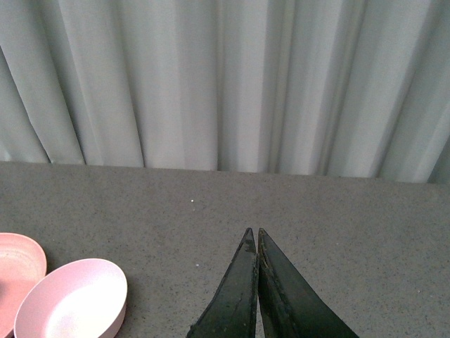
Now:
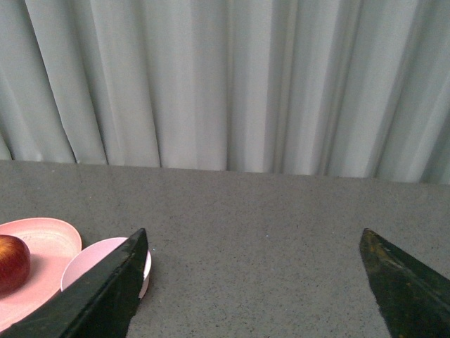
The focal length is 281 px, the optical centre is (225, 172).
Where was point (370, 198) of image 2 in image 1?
[375, 202]
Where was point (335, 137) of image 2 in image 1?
[337, 133]
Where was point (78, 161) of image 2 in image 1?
[52, 161]
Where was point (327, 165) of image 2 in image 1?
[327, 164]
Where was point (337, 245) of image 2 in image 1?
[343, 259]
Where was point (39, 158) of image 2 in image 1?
[7, 158]
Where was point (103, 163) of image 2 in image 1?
[80, 162]
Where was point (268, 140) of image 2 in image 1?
[264, 137]
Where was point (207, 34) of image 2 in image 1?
[193, 15]
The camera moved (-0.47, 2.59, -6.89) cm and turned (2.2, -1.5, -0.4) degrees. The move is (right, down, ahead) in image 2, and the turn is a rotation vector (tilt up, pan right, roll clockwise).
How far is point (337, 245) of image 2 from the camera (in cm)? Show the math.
Match in image 1: (343, 259)
Lens distortion: small
Without the rotation = (343, 259) rotated by (-2.2, 1.5, 0.4) degrees = (353, 273)
Parallax in y = 273 - 245 = 28 px
Pixels from centre = 273 - 172 = 101 px
Depth = (focal length · move down - pixels from centre · move ahead) / parallax = (281 · 2.59 - 101 · (-6.89)) / 28 = (727.79 - (-695.89)) / 28 = 1423.68 / 28 = 50.8 cm
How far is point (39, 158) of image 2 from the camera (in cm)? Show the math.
Match in image 1: (7, 158)
Lens distortion: small
Without the rotation = (7, 158) rotated by (-2.2, 1.5, 0.4) degrees = (19, 168)
Parallax in x = 19 - 39 = -20 px
Pixels from centre = 19 - 225 = -206 px
Depth = (focal length · move right - pixels from centre · move ahead) / parallax = (281 · (-0.47) - (-206) · (-6.89)) / (-20) = (-132.07 - 1419.34) / (-20) = -1551.41 / (-20) = 77.6 cm
